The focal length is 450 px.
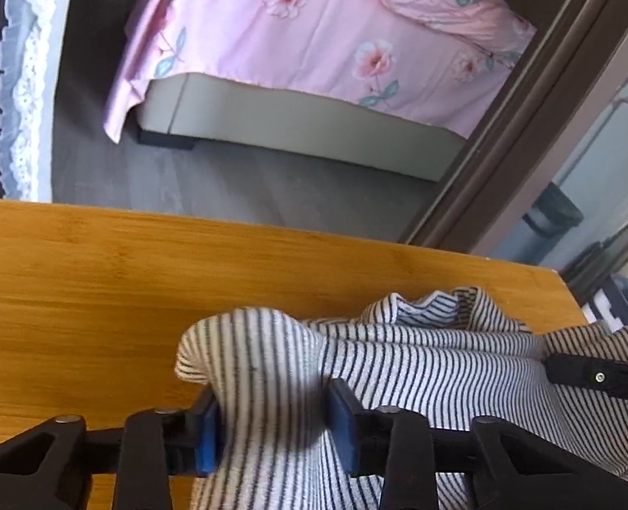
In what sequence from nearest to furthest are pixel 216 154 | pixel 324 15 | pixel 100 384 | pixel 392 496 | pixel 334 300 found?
pixel 392 496 → pixel 100 384 → pixel 334 300 → pixel 324 15 → pixel 216 154

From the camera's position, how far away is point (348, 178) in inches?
55.95

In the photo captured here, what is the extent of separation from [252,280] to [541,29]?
642 millimetres

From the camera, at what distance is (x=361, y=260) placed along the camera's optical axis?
10.79 inches

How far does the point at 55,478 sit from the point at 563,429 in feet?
0.742

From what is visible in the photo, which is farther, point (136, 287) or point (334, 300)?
point (334, 300)

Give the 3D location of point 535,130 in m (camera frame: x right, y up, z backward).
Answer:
(0.351, 0.199, -0.637)

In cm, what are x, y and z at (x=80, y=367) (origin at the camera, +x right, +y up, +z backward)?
(-8.7, -4.2, -15.1)

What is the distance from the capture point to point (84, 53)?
133.9 cm

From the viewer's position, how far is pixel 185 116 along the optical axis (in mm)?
1072

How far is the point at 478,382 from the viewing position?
189 mm

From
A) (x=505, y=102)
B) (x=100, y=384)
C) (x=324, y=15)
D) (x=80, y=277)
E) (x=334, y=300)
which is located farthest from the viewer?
(x=324, y=15)

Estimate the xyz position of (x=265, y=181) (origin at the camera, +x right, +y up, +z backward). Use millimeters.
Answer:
(-130, 201, -1216)

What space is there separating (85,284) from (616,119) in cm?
152.3

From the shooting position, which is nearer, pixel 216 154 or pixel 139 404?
pixel 139 404

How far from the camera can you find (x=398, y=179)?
1.566 m

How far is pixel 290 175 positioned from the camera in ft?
4.234

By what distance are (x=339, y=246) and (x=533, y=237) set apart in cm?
100.3

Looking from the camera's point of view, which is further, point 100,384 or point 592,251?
point 592,251

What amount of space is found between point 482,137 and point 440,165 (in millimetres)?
863

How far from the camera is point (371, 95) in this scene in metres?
1.190

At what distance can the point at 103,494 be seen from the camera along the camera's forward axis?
0.120 metres

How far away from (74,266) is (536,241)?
45.65 inches
